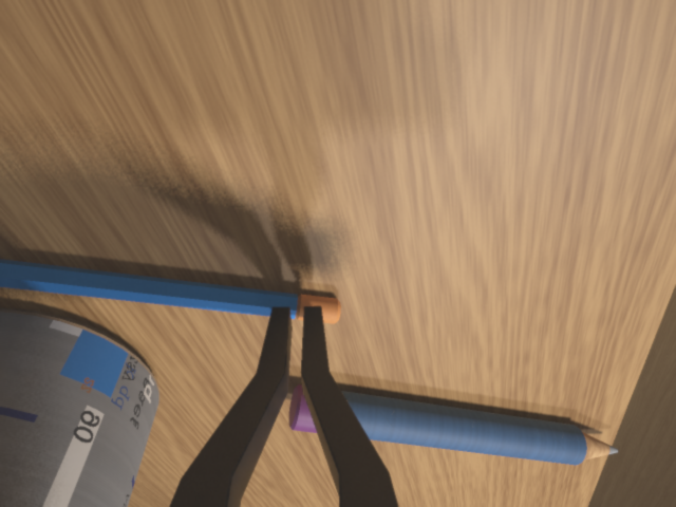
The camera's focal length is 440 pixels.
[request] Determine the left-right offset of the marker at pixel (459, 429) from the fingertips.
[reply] Right by 5.6 cm.
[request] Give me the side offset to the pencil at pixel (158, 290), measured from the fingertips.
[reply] Left by 3.8 cm.
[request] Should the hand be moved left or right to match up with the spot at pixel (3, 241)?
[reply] Left.
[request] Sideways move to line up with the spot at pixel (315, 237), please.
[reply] Right by 0.5 cm.
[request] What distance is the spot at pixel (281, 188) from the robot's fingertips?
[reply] 3.6 cm.
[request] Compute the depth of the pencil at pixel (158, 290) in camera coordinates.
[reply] 12.0 cm.
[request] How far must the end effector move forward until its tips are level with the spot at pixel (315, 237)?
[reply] 1.1 cm.
